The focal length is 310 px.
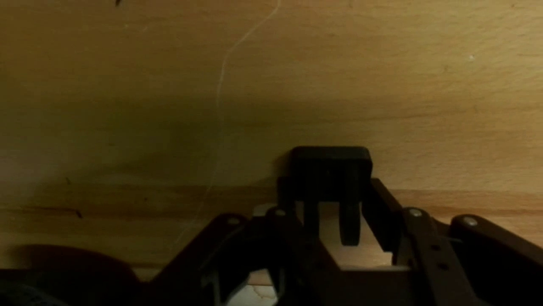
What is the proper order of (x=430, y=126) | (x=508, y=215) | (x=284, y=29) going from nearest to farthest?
1. (x=284, y=29)
2. (x=430, y=126)
3. (x=508, y=215)

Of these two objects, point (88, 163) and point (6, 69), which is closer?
point (6, 69)

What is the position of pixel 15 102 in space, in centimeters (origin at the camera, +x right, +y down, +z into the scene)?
(-12.8, -2.6, 15.5)

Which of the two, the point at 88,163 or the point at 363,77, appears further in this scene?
the point at 88,163

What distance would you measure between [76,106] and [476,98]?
0.18m

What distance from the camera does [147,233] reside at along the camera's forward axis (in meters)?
0.21

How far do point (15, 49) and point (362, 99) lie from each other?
0.15 m

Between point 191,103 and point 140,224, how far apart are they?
0.10 meters

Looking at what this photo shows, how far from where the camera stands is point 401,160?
0.513 ft

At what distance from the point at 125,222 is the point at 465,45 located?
20.7 centimetres

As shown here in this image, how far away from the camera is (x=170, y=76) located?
0.456ft

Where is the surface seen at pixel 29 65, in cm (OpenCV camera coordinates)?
(-11.1, -4.1, 14.2)

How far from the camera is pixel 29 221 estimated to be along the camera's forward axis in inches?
8.30

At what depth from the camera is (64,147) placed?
0.17 meters

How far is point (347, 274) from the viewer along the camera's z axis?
0.09 m

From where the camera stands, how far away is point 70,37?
13.2cm

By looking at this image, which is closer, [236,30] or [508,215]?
[236,30]

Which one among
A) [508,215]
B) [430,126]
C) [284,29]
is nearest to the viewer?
[284,29]

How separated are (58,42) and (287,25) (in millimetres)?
99

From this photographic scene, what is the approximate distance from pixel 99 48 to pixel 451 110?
0.511 feet

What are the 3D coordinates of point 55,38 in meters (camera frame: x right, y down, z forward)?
(-0.093, -0.050, 0.133)

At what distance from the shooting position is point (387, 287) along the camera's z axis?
3.47 inches

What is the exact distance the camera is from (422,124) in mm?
143
